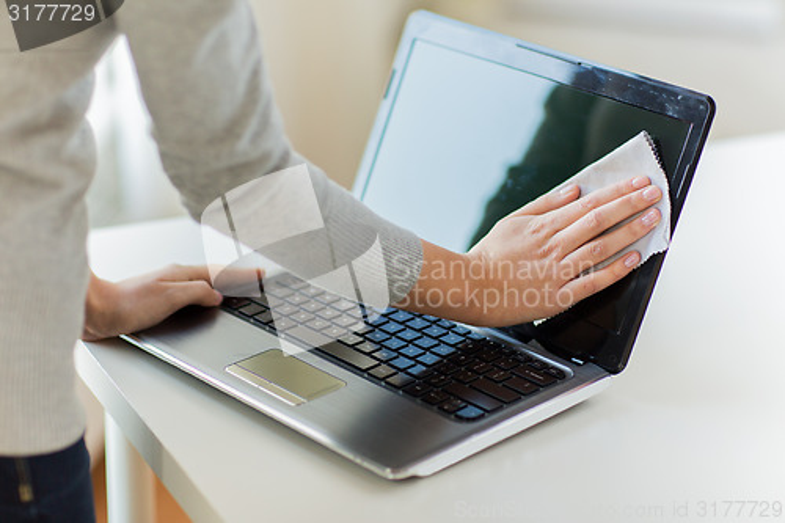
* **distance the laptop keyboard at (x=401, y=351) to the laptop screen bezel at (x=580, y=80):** 27.0 centimetres
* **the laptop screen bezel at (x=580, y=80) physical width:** 27.8 centimetres
